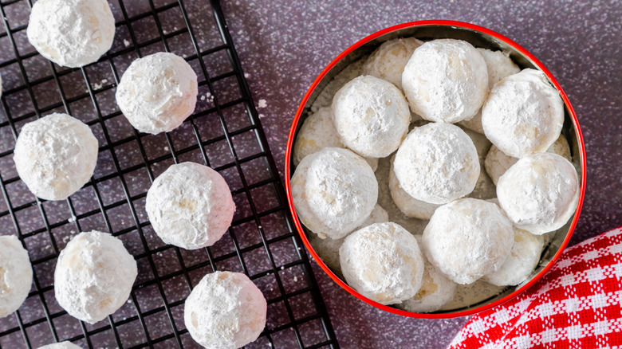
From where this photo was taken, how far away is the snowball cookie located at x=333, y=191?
Roughly 33.4 cm
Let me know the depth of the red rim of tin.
Roughly 34.1 cm
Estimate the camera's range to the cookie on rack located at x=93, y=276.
Roughly 34.4 cm
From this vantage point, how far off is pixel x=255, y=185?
Roughly 37.0 cm
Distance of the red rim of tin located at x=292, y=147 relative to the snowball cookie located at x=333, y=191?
Roughly 2.6 cm
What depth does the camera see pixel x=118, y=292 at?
Roughly 35.0 cm
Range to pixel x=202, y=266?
Roughly 37.2 cm
